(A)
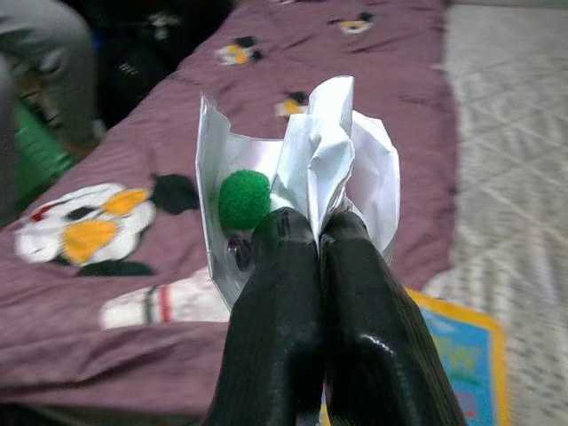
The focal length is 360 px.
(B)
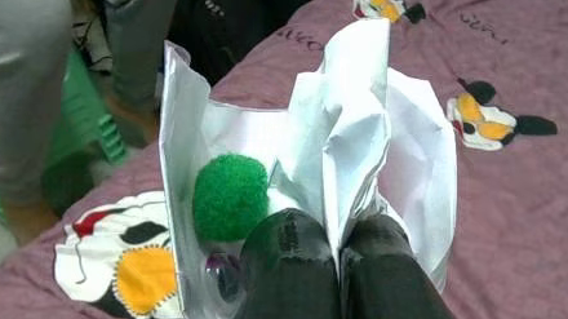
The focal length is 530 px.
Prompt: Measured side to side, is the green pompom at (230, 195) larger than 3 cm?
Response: No

